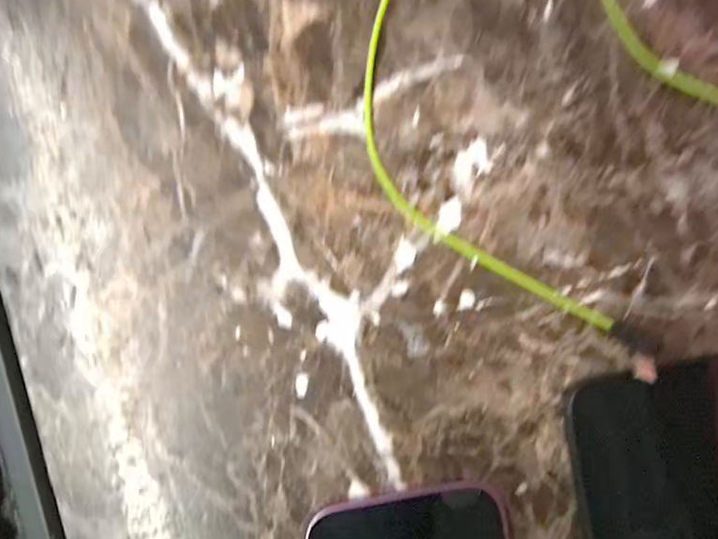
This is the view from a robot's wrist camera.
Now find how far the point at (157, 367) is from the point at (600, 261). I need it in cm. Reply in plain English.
From the point at (600, 261) to the point at (157, 367) it is 16.5 cm.
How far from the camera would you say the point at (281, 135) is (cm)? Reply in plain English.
The point at (281, 135) is at a depth of 23.3 cm.
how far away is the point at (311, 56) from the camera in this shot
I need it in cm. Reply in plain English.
Looking through the camera, the point at (311, 56) is about 23.6 cm away.
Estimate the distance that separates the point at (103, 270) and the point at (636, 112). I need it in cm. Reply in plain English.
Straight-line distance, the point at (103, 270) to the point at (636, 112): 20.2 cm.
